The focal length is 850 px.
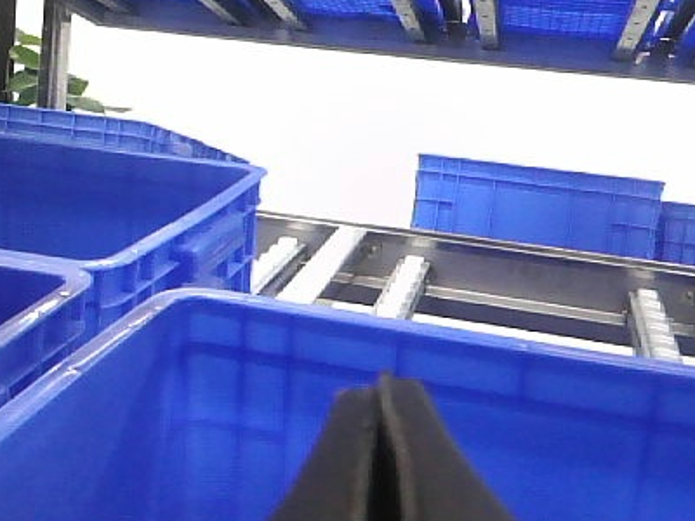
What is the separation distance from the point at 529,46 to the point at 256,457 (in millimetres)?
1676

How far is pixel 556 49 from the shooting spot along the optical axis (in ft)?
6.536

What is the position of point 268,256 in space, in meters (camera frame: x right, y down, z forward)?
(-0.102, -0.006, 1.102)

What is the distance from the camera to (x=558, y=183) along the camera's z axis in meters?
1.455

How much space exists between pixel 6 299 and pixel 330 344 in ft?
0.674

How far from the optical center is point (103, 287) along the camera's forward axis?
537 millimetres

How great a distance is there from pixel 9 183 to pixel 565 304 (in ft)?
2.276

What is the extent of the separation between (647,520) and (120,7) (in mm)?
2007

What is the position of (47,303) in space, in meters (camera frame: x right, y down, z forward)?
(-0.168, 0.024, 0.487)

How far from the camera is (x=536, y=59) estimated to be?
2.002 metres

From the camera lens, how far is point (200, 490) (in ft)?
1.772

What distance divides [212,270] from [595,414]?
347 mm

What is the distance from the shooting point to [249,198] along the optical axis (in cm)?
77.6

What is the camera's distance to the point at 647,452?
466 millimetres

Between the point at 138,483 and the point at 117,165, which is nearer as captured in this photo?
the point at 138,483

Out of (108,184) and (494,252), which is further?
(494,252)

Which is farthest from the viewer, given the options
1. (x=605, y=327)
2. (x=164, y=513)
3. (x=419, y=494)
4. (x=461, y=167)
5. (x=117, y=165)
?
(x=461, y=167)

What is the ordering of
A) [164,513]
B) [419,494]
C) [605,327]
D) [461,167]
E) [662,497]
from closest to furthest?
[419,494], [662,497], [164,513], [605,327], [461,167]

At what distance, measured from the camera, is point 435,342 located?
0.475 meters

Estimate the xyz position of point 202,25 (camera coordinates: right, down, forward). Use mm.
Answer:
(-368, -597, 2153)

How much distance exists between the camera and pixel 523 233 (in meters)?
1.475

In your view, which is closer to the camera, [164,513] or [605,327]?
[164,513]

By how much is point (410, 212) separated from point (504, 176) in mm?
178
